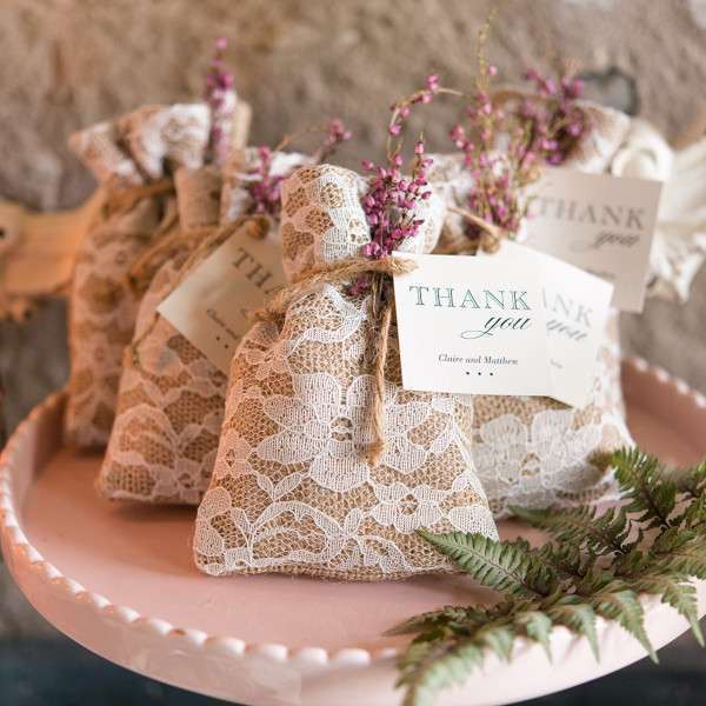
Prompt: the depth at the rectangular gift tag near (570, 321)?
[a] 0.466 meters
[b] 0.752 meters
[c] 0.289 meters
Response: [a] 0.466 meters

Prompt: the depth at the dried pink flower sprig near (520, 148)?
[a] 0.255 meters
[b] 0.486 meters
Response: [b] 0.486 meters

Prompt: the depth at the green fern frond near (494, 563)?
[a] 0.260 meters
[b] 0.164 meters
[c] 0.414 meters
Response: [c] 0.414 meters

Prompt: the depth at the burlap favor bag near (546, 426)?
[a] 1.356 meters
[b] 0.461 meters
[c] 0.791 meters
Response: [b] 0.461 meters

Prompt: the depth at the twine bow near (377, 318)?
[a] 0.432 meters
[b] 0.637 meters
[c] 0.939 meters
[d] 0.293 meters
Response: [a] 0.432 meters

